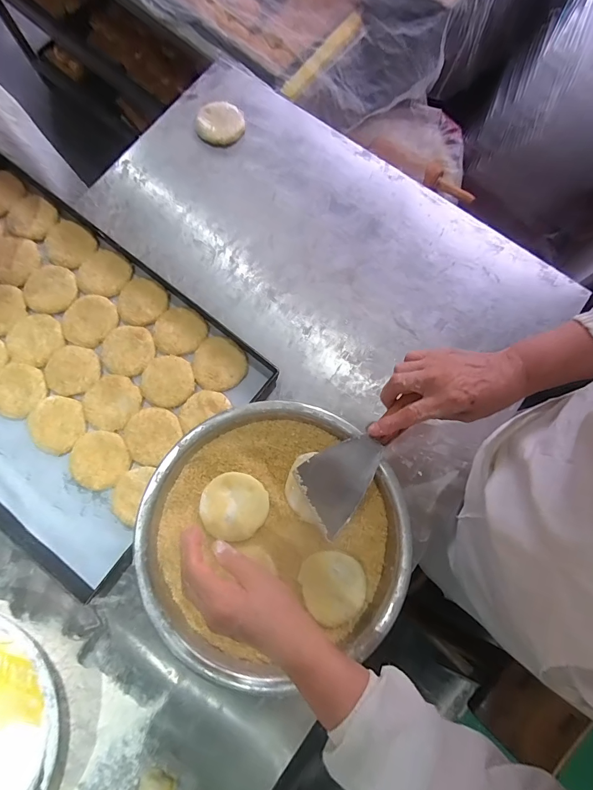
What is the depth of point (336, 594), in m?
0.46
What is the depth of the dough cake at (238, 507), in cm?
48.9
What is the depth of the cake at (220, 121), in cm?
68.7
